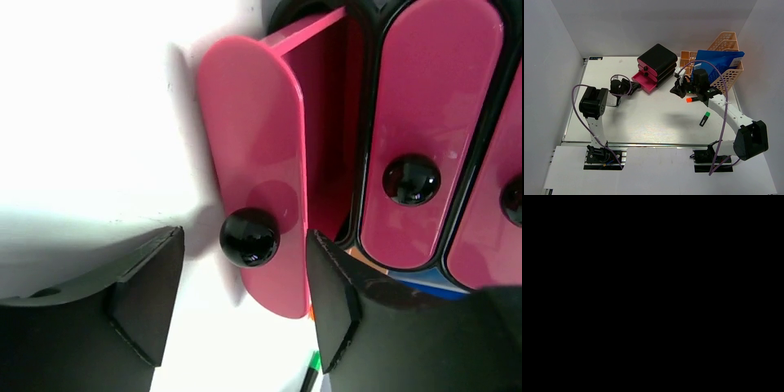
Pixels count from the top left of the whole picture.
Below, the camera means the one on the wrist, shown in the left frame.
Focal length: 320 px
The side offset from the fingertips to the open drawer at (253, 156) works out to 0.5 cm right.
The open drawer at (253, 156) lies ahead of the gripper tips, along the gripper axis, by 2.5 cm.
